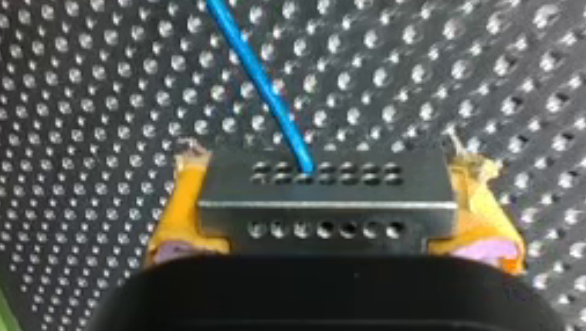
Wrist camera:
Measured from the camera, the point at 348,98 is 35.3 cm away.
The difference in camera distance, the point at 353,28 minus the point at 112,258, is -17.2 cm.
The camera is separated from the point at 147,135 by 43.0 cm.
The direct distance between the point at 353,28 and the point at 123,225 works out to 23.2 cm.
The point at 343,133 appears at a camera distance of 36.7 cm.
